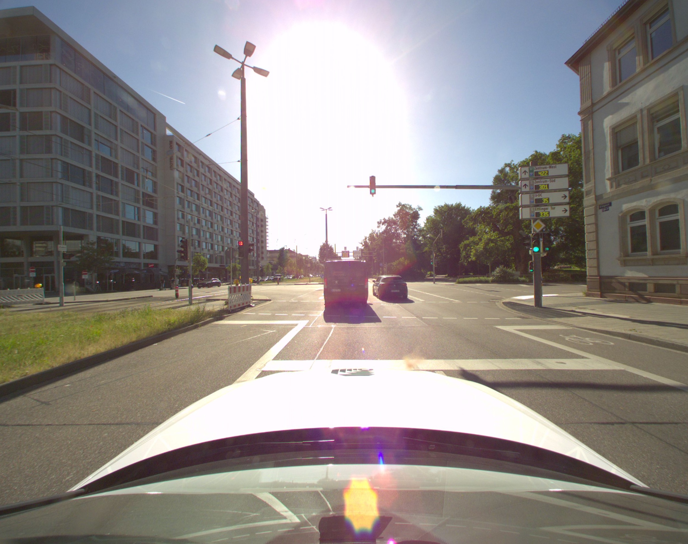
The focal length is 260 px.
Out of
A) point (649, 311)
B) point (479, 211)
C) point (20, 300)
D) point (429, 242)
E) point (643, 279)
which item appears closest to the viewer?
point (649, 311)

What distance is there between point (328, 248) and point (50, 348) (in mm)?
43542

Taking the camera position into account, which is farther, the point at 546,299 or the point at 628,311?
the point at 546,299

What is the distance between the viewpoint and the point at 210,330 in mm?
7369

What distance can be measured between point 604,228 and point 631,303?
3.97 m

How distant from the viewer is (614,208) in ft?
38.1

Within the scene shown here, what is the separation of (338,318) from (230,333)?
11.8ft

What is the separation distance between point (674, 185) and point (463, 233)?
5393 cm

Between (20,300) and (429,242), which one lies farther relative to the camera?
(429,242)

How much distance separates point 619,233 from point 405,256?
39.8m

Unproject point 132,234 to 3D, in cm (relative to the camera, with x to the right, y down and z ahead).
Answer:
(-3801, -631, 4518)

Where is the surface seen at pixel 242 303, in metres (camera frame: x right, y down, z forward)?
(-4.71, 1.43, 11.37)

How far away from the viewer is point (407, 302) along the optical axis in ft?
43.9

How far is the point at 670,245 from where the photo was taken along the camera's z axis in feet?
32.3

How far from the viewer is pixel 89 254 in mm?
34340

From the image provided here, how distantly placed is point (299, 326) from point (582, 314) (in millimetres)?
9516

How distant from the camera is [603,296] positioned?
12.2m

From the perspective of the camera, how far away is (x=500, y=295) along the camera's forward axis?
16.4 metres

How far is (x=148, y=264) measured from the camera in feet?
160

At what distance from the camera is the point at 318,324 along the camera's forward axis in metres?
8.13

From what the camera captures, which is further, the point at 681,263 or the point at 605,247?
the point at 605,247

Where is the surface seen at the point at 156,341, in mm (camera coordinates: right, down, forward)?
(-4476, 1630, 5998)

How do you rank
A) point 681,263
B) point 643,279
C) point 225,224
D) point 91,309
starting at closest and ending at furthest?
point 681,263 → point 643,279 → point 91,309 → point 225,224
